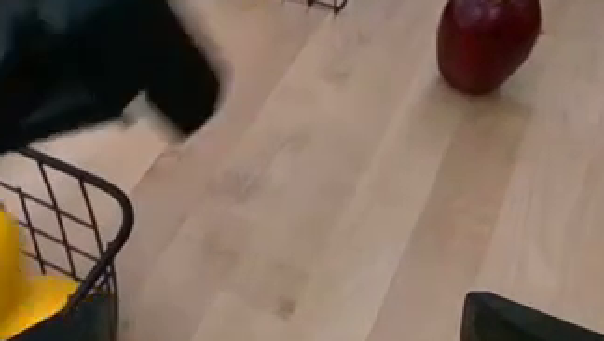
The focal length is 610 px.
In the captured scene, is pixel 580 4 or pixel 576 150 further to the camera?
pixel 580 4

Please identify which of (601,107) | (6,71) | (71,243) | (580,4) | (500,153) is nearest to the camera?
(6,71)

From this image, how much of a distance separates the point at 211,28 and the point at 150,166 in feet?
0.535

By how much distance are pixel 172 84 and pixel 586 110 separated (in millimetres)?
400

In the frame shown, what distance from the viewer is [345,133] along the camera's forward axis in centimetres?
46.5

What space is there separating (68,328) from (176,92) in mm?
112

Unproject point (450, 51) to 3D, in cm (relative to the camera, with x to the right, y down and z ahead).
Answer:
(10.7, -8.7, 47.0)

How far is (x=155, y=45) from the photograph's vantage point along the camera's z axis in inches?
6.94

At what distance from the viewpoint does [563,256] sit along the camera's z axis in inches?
15.96

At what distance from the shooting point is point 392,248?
1.313ft

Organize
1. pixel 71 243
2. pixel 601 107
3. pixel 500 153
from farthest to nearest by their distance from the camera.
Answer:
1. pixel 601 107
2. pixel 500 153
3. pixel 71 243

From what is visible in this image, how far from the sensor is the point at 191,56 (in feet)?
0.602

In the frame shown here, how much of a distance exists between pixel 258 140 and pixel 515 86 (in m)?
0.211

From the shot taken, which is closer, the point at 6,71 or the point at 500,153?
the point at 6,71

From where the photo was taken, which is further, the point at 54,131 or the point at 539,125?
the point at 539,125

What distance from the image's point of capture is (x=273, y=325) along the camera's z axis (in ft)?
1.178

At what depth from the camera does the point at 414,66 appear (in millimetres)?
518

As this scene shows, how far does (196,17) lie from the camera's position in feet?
1.796

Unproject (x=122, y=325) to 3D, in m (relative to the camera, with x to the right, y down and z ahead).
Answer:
(-0.110, 0.094, 0.351)

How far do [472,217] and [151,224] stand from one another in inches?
8.53

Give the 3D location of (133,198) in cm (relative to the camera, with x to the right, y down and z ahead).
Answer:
(-11.9, 2.0, 41.4)

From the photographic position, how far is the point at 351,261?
0.392 metres

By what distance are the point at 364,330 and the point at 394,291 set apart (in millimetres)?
34
